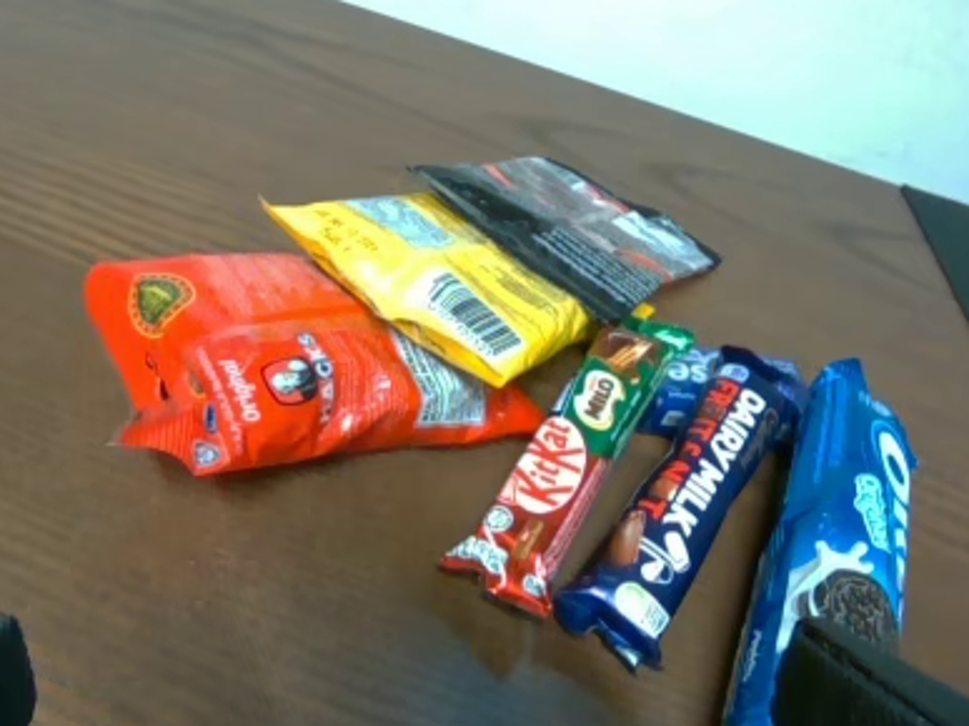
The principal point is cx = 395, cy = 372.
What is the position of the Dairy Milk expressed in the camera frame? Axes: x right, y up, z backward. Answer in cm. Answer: (9.9, -4.6, -27.3)
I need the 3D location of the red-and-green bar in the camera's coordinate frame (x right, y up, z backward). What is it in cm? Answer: (6.1, -3.0, -27.6)
